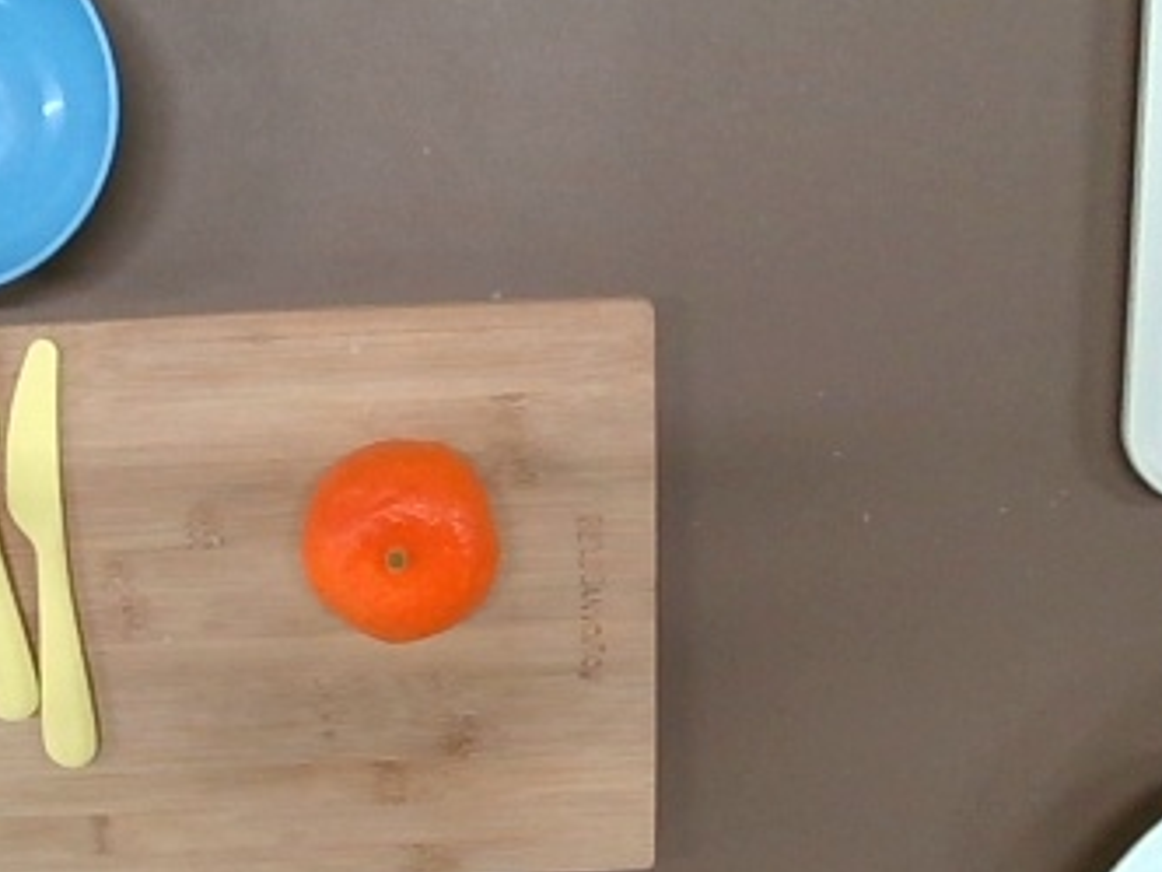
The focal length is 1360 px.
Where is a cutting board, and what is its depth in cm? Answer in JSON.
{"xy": [285, 747], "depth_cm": 56.1}
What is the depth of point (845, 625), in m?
0.562
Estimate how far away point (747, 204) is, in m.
0.526
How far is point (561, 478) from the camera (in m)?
0.535
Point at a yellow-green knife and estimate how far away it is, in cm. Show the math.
Location: (36, 443)
Edges: (25, 356), (68, 764)
Size in pixels = √((68 - 25)² + (764 - 356)²) = 410 px
Physical size ≈ 16.7 cm
Distance = focal length × physical size / size in pixels = 1360 × 16.7 / 410 = 55.4 cm
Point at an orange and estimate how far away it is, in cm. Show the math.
Location: (400, 537)
Edges: (400, 443), (400, 642)
Size in pixels = 642 - 443 = 199 px
Physical size ≈ 7.3 cm
Distance = focal length × physical size / size in pixels = 1360 × 7.3 / 199 = 49.9 cm
